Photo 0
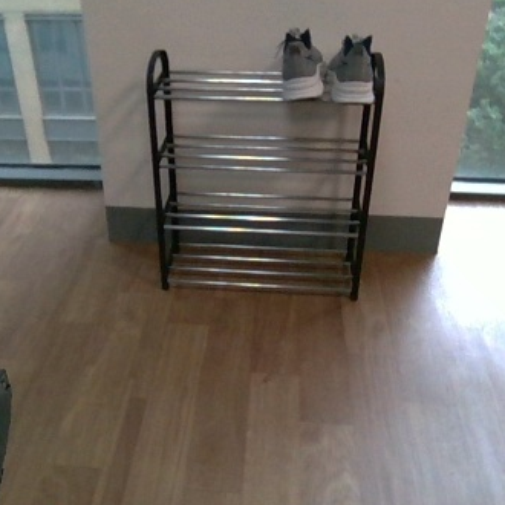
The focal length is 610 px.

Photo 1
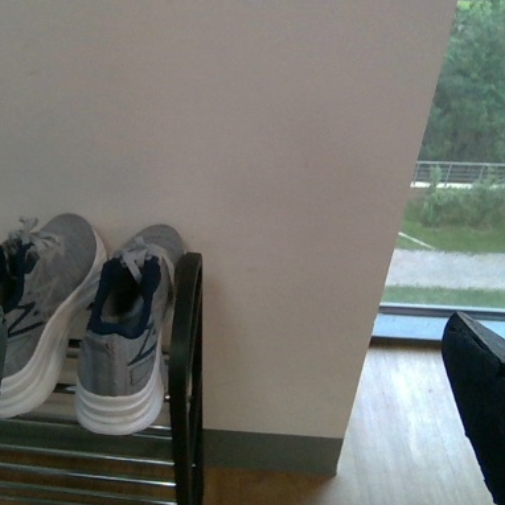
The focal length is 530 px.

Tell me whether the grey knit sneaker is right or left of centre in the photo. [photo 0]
right

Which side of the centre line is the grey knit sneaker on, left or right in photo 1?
left

